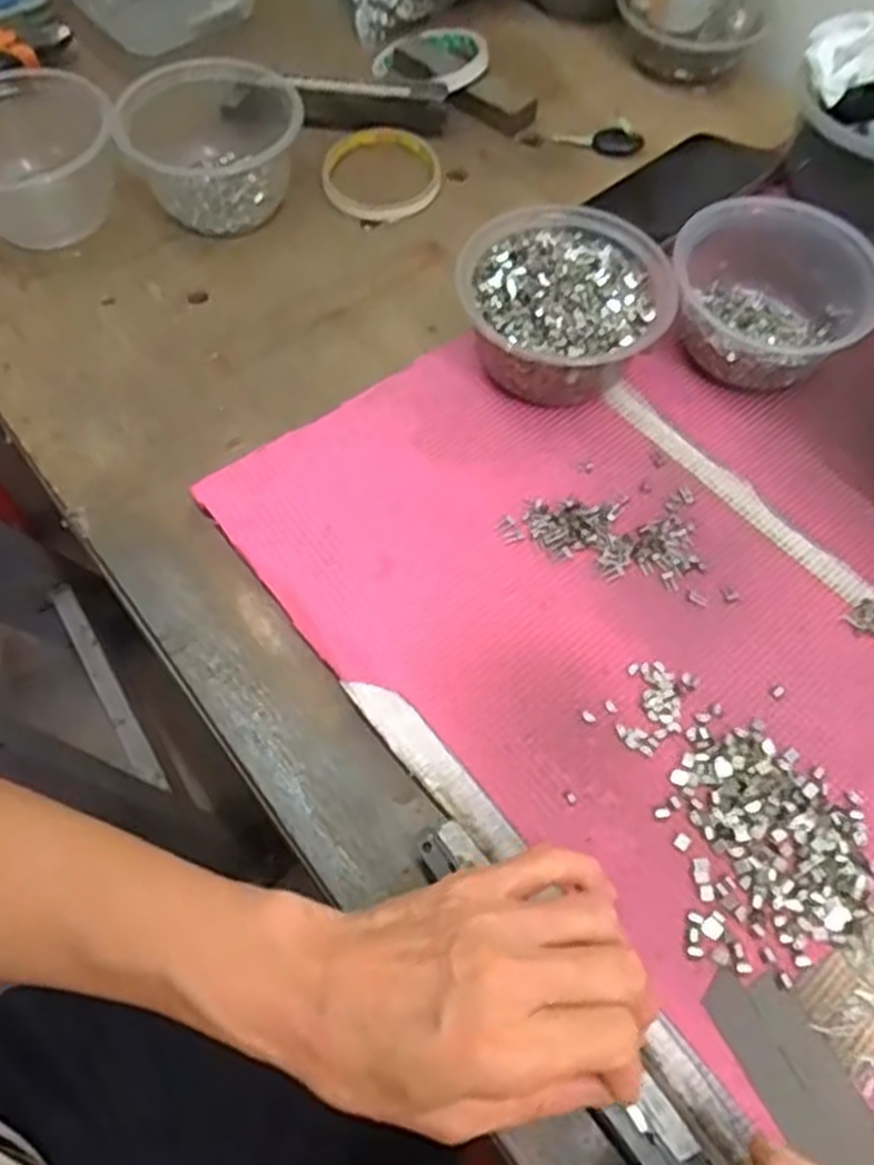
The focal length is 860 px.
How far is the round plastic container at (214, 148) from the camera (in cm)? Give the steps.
Edge pixels: (112, 125), (303, 125)
True size ≈ 12.7 cm
Apparent size = 303 - 112 = 191 px
Depth = focal length * true size / apparent size = 860 * 12.7 / 191 = 57.2 cm
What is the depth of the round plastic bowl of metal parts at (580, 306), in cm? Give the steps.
Edge pixels: (456, 291), (678, 291)
True size ≈ 12.7 cm
Apparent size = 678 - 456 = 222 px
Depth = focal length * true size / apparent size = 860 * 12.7 / 222 = 49.2 cm
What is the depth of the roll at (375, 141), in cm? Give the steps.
Edge pixels: (320, 176), (443, 176)
True size ≈ 8.6 cm
Apparent size = 443 - 320 = 123 px
Depth = focal length * true size / apparent size = 860 * 8.6 / 123 = 60.1 cm
